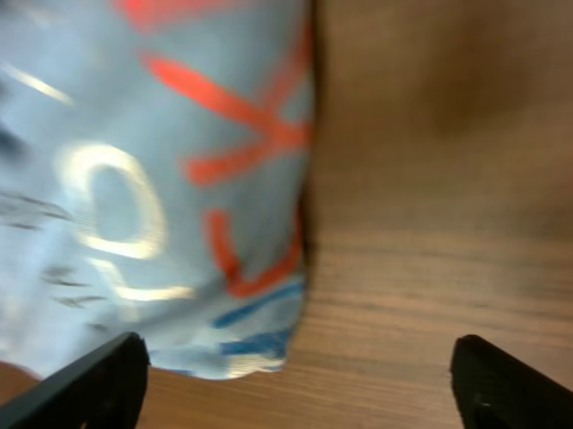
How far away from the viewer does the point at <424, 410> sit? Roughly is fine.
19 centimetres.
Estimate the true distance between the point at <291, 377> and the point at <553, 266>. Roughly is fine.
14 centimetres.
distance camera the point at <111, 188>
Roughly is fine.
12 centimetres.
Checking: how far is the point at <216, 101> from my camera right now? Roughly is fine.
12 centimetres.
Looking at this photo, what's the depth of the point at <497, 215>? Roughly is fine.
14 centimetres.
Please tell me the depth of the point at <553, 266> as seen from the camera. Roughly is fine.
14 centimetres.
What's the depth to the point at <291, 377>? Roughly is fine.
21 centimetres.
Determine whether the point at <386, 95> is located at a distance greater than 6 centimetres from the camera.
Yes.
